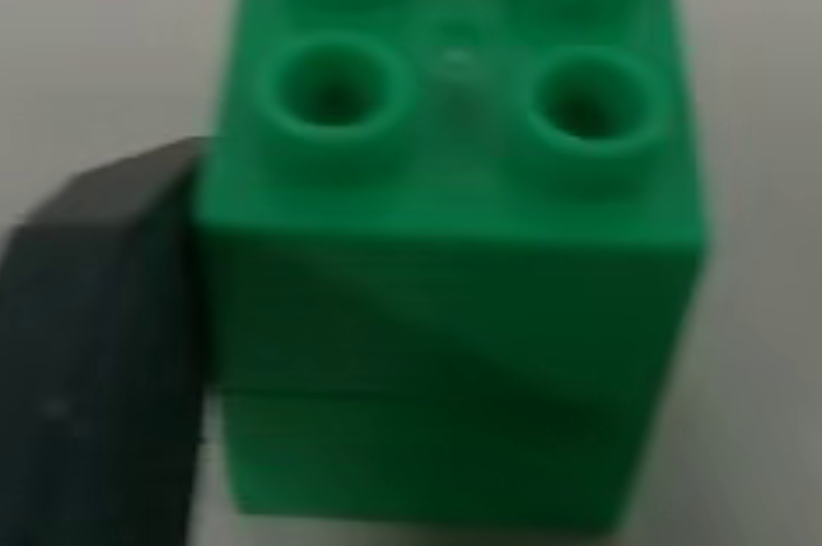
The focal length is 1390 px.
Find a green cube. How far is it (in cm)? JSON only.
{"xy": [456, 201], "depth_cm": 8.2}
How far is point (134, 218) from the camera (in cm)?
7.8
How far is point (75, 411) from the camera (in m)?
0.07
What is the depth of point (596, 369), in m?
0.09
